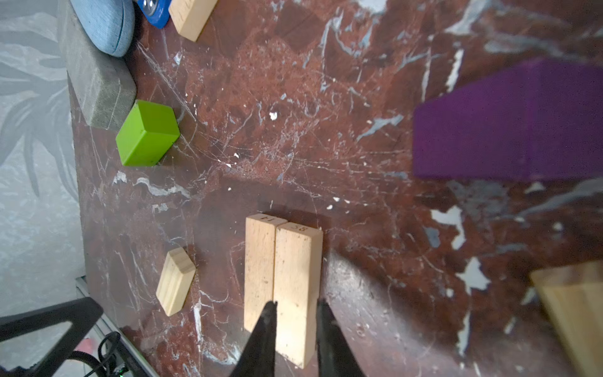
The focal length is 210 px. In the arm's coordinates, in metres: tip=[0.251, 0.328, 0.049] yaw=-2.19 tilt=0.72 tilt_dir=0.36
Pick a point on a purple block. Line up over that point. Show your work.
Purple block: at (518, 126)
Spot straight below the gripper: (325, 279)
Offset right in the image ≈ 0.068 m
Offset up in the image ≈ 0.070 m
Image right, in the arm's axes = (cos(yaw), sin(yaw)) = (cos(-2.19), sin(-2.19)) = (-0.580, -0.814)
Image up, in the arm's axes = (-sin(yaw), cos(yaw)) = (0.814, -0.580)
Move = offset right × image right + offset up × image up = 0.068 × (-0.580, -0.814) + 0.070 × (0.814, -0.580) = (0.018, -0.096) m
New position = tip + move = (0.251, 0.328) + (0.018, -0.096) = (0.269, 0.232) m
Distance to move = √(0.018² + (-0.096)²) = 0.098 m
Lined up already (within 0.02 m)? 0.098 ≥ 0.02, so no
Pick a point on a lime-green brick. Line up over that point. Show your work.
Lime-green brick: at (149, 132)
Spot straight below the gripper: (325, 279)
Offset right in the image ≈ -0.150 m
Offset up in the image ≈ 0.088 m
Image right, in the arm's axes = (cos(yaw), sin(yaw)) = (cos(-2.19), sin(-2.19)) = (-0.580, -0.814)
Image up, in the arm's axes = (-sin(yaw), cos(yaw)) = (0.814, -0.580)
Move = offset right × image right + offset up × image up = -0.150 × (-0.580, -0.814) + 0.088 × (0.814, -0.580) = (0.159, 0.071) m
New position = tip + move = (0.251, 0.328) + (0.159, 0.071) = (0.410, 0.399) m
Distance to move = √(0.159² + 0.071²) = 0.174 m
Lined up already (within 0.02 m)? 0.174 ≥ 0.02, so no
